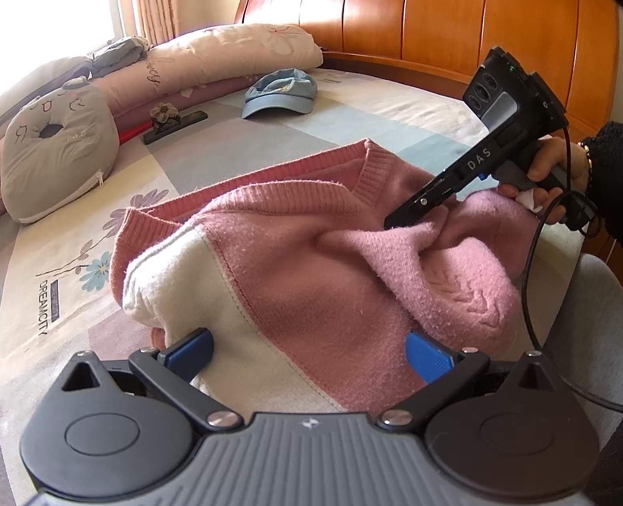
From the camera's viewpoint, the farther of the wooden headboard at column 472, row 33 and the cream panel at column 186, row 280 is the wooden headboard.
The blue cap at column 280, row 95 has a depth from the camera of 57.1 cm.
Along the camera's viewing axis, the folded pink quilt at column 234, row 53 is 69.9 cm out.
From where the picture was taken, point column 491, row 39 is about 49.8 cm away.
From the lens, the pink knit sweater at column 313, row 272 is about 15.5 cm away.
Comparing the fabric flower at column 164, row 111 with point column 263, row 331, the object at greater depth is the fabric flower at column 164, row 111.
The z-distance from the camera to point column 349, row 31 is 82.4 cm.
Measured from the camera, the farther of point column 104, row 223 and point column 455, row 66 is point column 455, row 66.
